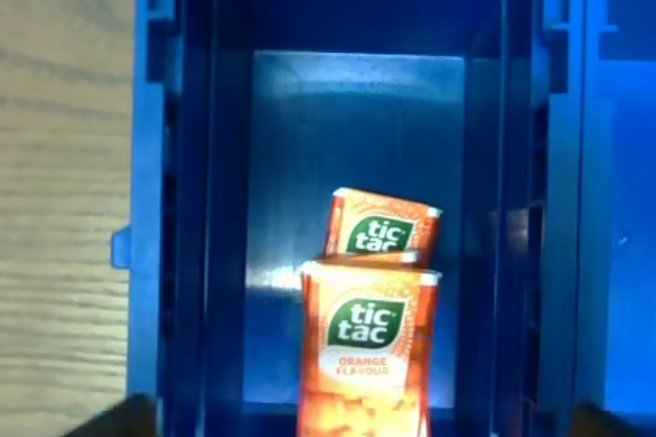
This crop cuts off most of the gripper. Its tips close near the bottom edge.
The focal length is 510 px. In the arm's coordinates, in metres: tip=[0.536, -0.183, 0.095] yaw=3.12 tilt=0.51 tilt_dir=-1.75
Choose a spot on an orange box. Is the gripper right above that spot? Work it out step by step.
Orange box: at (367, 302)
Where the gripper would land: (348, 372)
Offset right in the image: about 0.006 m
Offset up in the image: about 0.020 m
Image right, in the arm's axes = (cos(yaw), sin(yaw)) = (cos(3.12), sin(3.12)) = (-1.000, 0.022)
Image up, in the arm's axes = (-sin(yaw), cos(yaw)) = (-0.022, -1.000)
Move = offset right * image right + offset up * image up = 0.006 * (-1.000, 0.022) + 0.020 * (-0.022, -1.000) = (-0.006, -0.020) m
Goal = tip + move = (0.536, -0.183) + (-0.006, -0.020) = (0.530, -0.203) m
Distance to move = sqrt((-0.006)^2 + (-0.020)^2) = 0.021 m
Lined up (within 0.02 m)? 0.021 >= 0.02, so no
